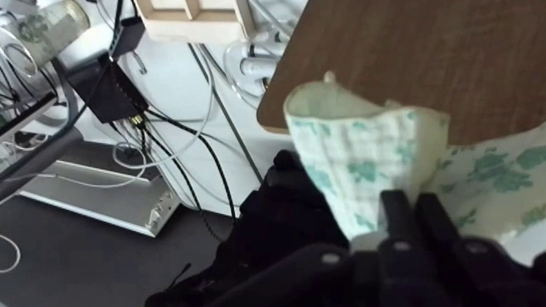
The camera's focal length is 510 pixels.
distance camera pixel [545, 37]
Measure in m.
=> 0.316 meters
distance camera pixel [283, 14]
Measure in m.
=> 0.683 meters
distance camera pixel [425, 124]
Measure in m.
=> 0.159 meters
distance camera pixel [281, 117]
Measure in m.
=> 0.420 meters
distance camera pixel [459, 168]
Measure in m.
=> 0.182 meters
